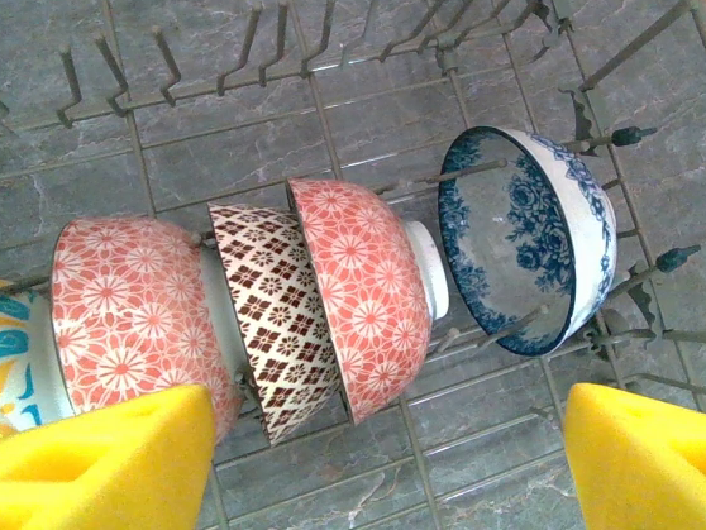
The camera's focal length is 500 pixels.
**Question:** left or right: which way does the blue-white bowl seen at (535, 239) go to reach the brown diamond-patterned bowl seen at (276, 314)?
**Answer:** left

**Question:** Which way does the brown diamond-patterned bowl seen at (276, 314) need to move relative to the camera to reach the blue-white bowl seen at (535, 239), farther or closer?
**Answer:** farther

